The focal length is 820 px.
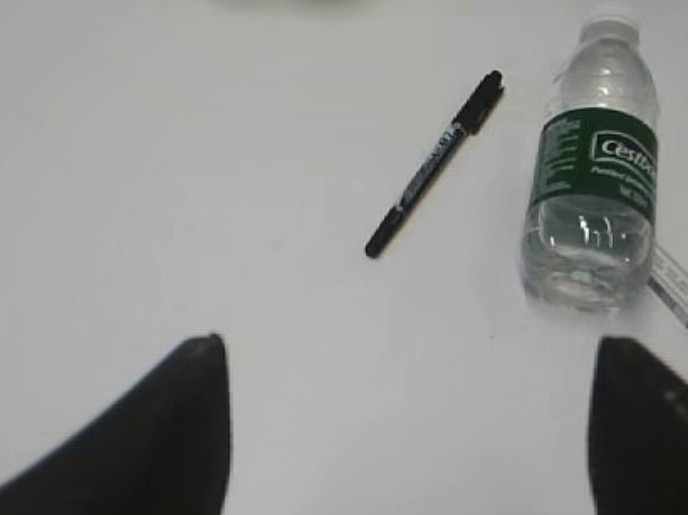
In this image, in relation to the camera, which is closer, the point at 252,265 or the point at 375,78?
the point at 252,265

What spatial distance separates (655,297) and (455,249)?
0.100 meters

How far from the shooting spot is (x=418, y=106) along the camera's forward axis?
1.537 feet

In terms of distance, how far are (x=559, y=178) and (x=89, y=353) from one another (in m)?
0.232

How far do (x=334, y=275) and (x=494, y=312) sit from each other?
80 mm

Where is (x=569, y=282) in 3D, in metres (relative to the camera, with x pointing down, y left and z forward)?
(0.012, -0.105, 0.380)

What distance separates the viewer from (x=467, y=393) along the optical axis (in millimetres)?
379

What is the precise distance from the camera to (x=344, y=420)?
0.375 meters

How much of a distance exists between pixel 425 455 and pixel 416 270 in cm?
9.1

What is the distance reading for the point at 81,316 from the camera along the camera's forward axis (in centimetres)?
40.7

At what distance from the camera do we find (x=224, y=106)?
0.473 m

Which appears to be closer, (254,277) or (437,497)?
(437,497)

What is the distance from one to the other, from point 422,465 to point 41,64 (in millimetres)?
322

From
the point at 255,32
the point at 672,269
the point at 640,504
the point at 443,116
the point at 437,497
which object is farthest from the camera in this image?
the point at 255,32

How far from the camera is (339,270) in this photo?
16.31 inches

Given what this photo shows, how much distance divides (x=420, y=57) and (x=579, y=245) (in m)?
0.180

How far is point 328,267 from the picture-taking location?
0.415 metres

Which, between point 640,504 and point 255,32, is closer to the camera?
point 640,504

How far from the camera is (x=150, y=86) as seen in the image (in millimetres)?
483

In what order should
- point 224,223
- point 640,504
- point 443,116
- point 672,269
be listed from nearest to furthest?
1. point 640,504
2. point 672,269
3. point 224,223
4. point 443,116

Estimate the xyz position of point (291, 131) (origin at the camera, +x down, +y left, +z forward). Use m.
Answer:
(-0.071, 0.030, 0.461)

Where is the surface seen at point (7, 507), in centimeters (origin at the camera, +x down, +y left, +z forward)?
(2.2, 3.0, 8.0)

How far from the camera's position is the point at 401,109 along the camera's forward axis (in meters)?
0.467
